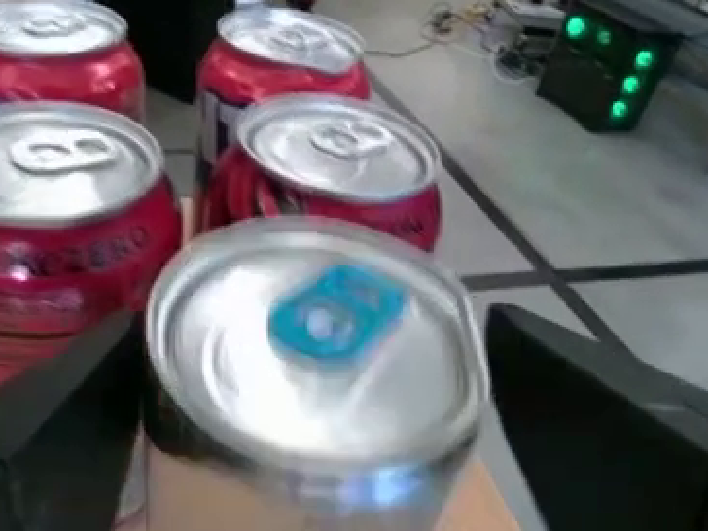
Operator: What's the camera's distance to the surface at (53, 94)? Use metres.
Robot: 0.187 m
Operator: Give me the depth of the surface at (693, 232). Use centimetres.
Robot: 246.6 cm
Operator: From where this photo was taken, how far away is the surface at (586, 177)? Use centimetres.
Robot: 268.4 cm
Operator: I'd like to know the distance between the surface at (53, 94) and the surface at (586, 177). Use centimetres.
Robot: 270.7 cm
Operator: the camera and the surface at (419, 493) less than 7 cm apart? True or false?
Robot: false
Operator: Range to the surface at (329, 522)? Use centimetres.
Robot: 8.7 cm
